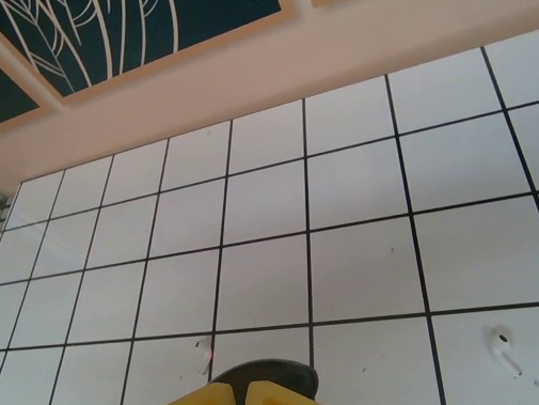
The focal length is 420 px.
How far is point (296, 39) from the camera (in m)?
0.474
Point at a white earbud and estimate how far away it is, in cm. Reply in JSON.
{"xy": [502, 345], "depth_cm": 31.3}
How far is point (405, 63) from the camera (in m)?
0.492
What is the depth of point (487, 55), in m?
0.446
